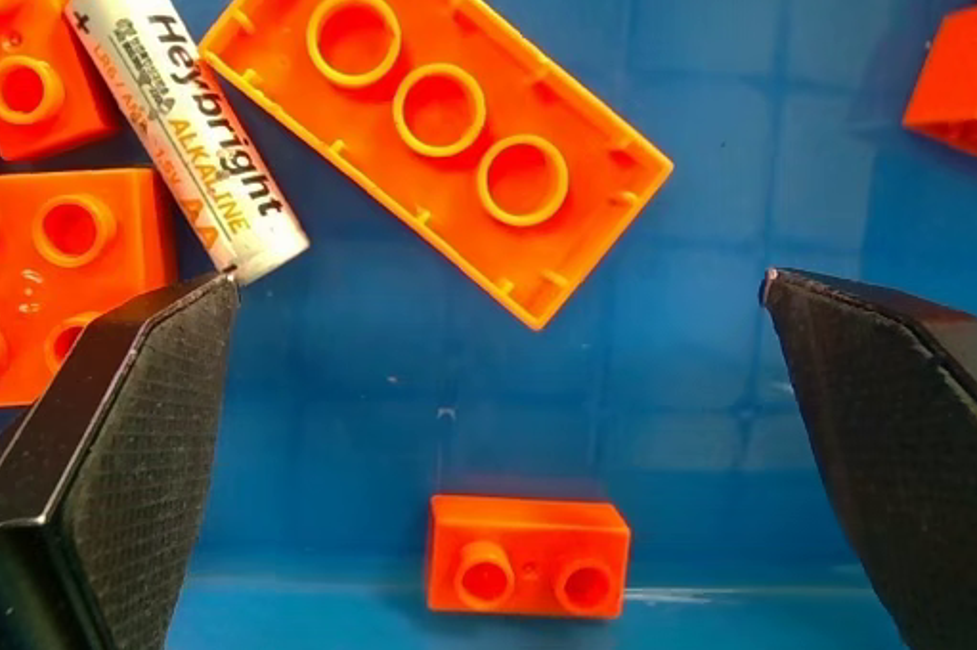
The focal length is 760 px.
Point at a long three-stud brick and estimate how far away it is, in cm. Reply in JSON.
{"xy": [436, 125], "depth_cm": 11.5}
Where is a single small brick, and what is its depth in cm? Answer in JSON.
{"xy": [528, 551], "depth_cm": 12.2}
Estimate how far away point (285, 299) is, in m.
0.127
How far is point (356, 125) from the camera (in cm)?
11.5
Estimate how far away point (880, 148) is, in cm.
13.2
